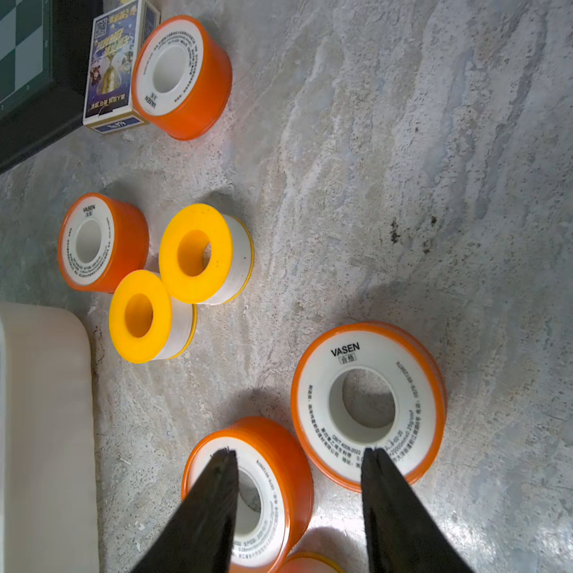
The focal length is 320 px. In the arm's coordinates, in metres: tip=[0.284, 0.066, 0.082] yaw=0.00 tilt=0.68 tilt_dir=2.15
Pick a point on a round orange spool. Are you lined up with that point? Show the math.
Round orange spool: at (182, 72)
Where the gripper would land if lowered straight down: (356, 402)
Offset right in the picture ≈ -0.116 m
Offset up in the picture ≈ 0.195 m
Picture right, in the arm's axes = (cos(yaw), sin(yaw)) = (cos(0.00), sin(0.00)) = (1.000, 0.000)
Picture up, in the arm's axes = (-sin(yaw), cos(yaw)) = (0.000, 1.000)
Move = offset right × picture right + offset up × picture up = -0.116 × (1.000, 0.000) + 0.195 × (0.000, 1.000) = (-0.116, 0.195) m
New position = tip + move = (0.284, 0.066) + (-0.116, 0.195) = (0.168, 0.261) m
Distance to move = √((-0.116)² + 0.195²) = 0.227 m
Lined up (within 0.02 m)? 0.227 ≥ 0.02, so no
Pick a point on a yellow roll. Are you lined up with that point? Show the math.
Yellow roll: at (138, 333)
Where the gripper would land if lowered straight down: (356, 402)
Offset right in the picture ≈ -0.143 m
Offset up in the picture ≈ 0.030 m
Picture right, in the arm's axes = (cos(yaw), sin(yaw)) = (cos(0.00), sin(0.00)) = (1.000, 0.000)
Picture up, in the arm's axes = (-sin(yaw), cos(yaw)) = (0.000, 1.000)
Move = offset right × picture right + offset up × picture up = -0.143 × (1.000, 0.000) + 0.030 × (0.000, 1.000) = (-0.143, 0.030) m
New position = tip + move = (0.284, 0.066) + (-0.143, 0.030) = (0.141, 0.096) m
Distance to move = √((-0.143)² + 0.030²) = 0.146 m
Lined up (within 0.02 m)? 0.146 ≥ 0.02, so no
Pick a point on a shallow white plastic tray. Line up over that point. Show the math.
Shallow white plastic tray: at (42, 535)
Where the gripper would land if lowered straight down: (356, 402)
Offset right in the picture ≈ -0.191 m
Offset up in the picture ≈ -0.088 m
Picture right, in the arm's axes = (cos(yaw), sin(yaw)) = (cos(0.00), sin(0.00)) = (1.000, 0.000)
Picture up, in the arm's axes = (-sin(yaw), cos(yaw)) = (0.000, 1.000)
Move = offset right × picture right + offset up × picture up = -0.191 × (1.000, 0.000) + (-0.088) × (0.000, 1.000) = (-0.191, -0.088) m
New position = tip + move = (0.284, 0.066) + (-0.191, -0.088) = (0.093, -0.022) m
Distance to move = √((-0.191)² + (-0.088)²) = 0.210 m
Lined up before the move (within 0.02 m)? 0.210 ≥ 0.02, so no
